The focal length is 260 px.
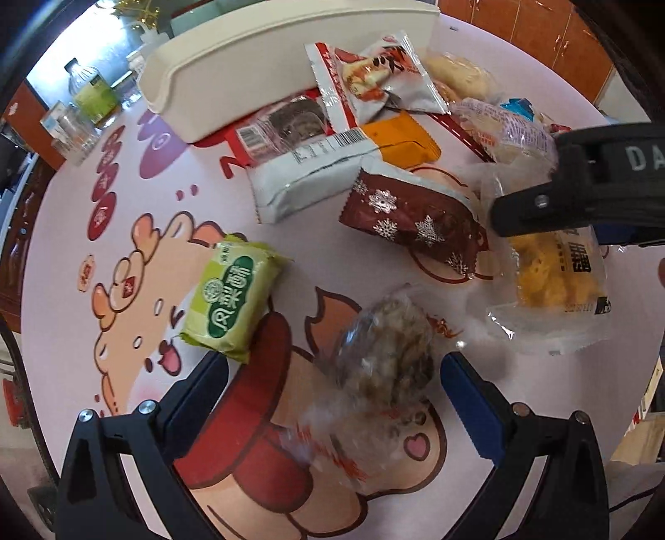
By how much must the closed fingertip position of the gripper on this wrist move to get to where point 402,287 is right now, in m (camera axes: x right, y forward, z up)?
(0.039, 0.003, 0.031)

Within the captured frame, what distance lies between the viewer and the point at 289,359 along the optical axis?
127 mm

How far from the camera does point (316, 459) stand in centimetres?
10.9

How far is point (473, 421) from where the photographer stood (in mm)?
72

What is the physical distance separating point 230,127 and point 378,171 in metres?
0.155

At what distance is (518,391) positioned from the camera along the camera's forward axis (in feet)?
0.354

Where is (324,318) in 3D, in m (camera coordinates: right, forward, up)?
(-0.003, 0.132, -0.019)

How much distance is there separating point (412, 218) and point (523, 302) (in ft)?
0.229

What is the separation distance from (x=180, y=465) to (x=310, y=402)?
10.3 centimetres

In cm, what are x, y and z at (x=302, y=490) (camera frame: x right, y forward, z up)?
(-1.5, 10.3, -11.3)

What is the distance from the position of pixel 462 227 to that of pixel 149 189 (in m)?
0.255

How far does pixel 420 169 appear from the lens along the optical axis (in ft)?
0.516

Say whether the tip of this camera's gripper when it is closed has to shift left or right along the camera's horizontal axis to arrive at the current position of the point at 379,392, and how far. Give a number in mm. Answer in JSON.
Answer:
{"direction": "right", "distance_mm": 20}

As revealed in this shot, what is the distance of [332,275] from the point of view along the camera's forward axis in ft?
0.458

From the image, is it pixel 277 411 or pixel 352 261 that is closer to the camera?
pixel 277 411

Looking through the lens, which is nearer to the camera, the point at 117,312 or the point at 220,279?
the point at 220,279

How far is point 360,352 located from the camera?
0.327ft

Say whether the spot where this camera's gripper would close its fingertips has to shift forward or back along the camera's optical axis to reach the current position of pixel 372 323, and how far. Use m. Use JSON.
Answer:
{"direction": "back", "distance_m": 0.028}

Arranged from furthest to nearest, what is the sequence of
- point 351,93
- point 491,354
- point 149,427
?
point 351,93, point 491,354, point 149,427

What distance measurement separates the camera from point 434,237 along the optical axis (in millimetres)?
123

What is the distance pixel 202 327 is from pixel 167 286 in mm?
58

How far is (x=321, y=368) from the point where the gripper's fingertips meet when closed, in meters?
0.012

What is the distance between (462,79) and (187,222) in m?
0.274

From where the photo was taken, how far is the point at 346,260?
0.141 m

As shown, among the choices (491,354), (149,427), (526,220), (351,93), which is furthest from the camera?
(351,93)

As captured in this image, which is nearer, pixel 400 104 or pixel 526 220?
pixel 526 220

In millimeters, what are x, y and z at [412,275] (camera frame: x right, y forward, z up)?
(45, 135, 3)
